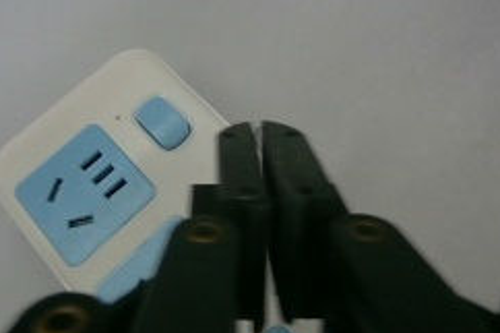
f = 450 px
- How far away from the viewer does the socket sit?
a. 14.1 cm
b. 2.0 cm
c. 3.9 cm
d. 7.4 cm
- a.
- How much distance lies between the blue switch near (162,120) and the socket near (83,191), point to point?
a. 5.4 cm
b. 3.3 cm
- b.
- how far away is the blue switch from the camera in this shot
a. 9.4 cm
b. 14.7 cm
- b.
